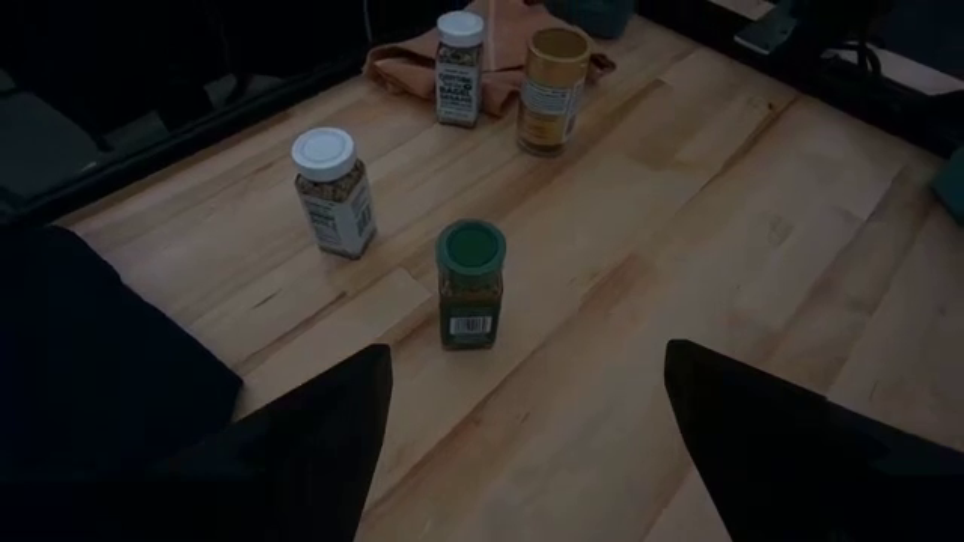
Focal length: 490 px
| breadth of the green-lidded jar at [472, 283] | 0.04 meters |
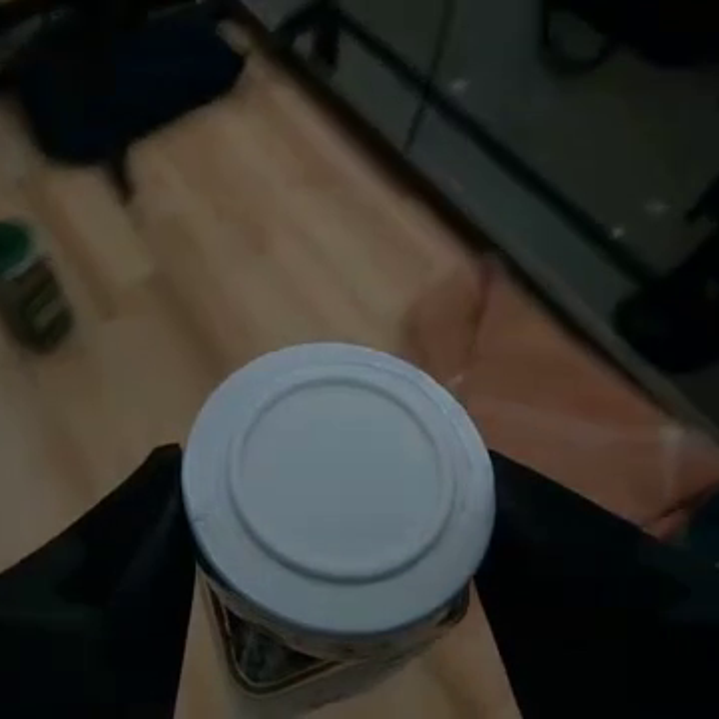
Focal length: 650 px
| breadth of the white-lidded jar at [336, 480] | 0.05 meters |
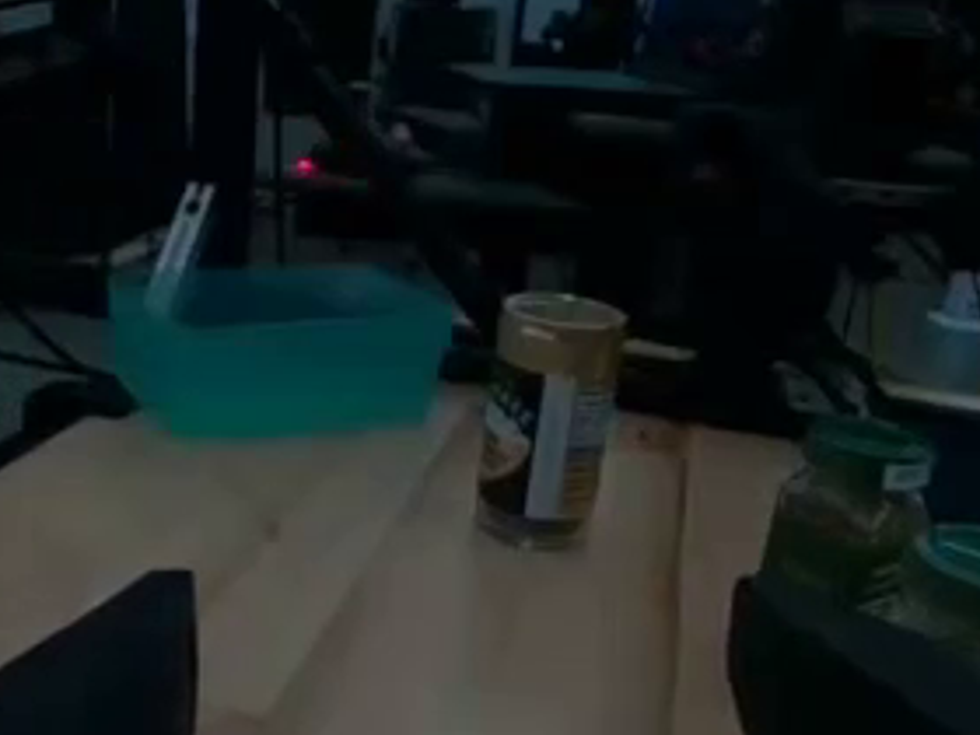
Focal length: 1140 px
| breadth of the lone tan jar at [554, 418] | 0.06 meters |
